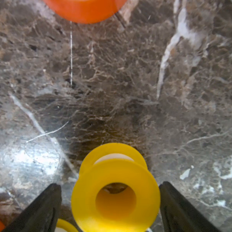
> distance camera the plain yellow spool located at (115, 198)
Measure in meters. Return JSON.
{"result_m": 0.104}
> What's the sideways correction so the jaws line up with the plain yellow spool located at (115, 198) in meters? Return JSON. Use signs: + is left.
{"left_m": -0.004}
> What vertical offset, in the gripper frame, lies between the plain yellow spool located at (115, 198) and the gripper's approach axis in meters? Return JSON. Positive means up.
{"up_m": -0.015}
